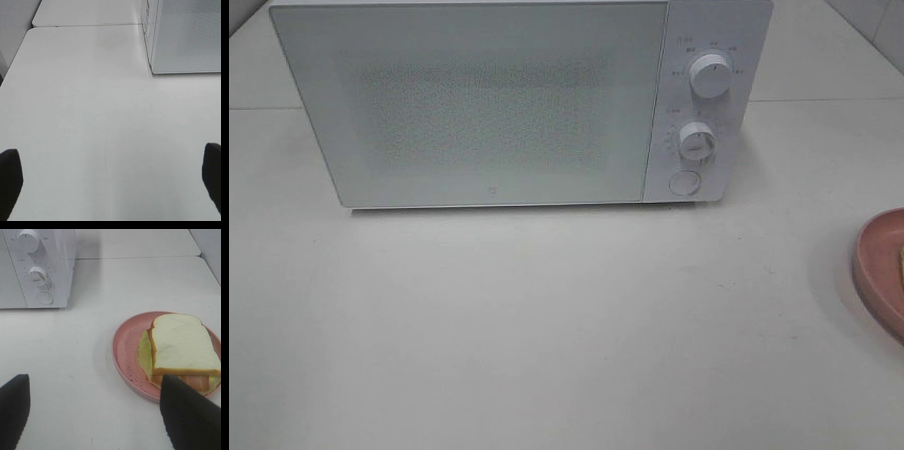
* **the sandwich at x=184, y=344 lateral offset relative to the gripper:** 16 cm to the right
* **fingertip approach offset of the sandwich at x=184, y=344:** 27 cm
